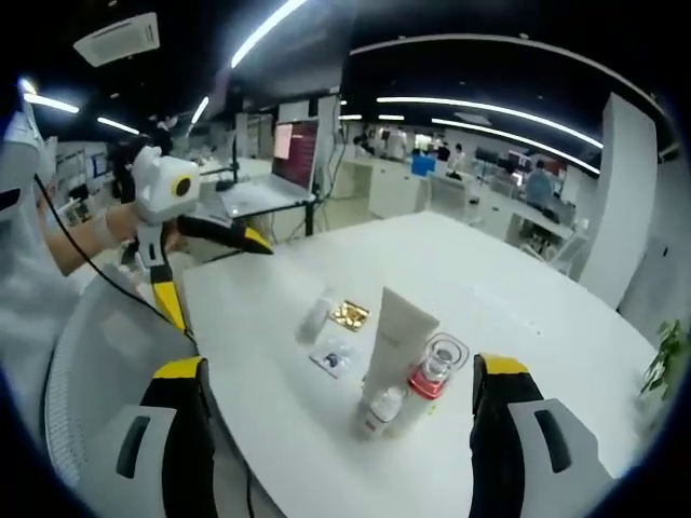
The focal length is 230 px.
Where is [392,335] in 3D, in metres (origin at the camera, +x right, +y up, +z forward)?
(0.048, -0.071, 0.205)

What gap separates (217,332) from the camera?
35.9 centimetres

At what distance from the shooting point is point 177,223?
224mm

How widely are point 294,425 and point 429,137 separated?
5638 mm

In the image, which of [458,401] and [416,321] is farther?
[458,401]

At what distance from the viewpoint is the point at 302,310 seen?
44.0cm

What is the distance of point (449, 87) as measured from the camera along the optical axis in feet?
10.298

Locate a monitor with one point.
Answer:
(293, 150)

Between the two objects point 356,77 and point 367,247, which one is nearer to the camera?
point 367,247

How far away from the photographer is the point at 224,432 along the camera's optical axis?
0.689ft

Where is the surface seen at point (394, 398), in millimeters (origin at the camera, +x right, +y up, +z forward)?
(47, -124, 173)

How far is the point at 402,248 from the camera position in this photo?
0.715 m

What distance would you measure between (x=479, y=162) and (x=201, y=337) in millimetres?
5524

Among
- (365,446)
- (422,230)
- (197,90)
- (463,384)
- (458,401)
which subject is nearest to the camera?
(365,446)

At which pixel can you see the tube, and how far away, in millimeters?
(397, 335), 200 millimeters

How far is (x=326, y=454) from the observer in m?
0.203

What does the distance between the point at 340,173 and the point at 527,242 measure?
3.061 metres

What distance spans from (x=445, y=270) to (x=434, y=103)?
208.73 inches

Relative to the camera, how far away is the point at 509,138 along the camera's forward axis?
335.8 cm
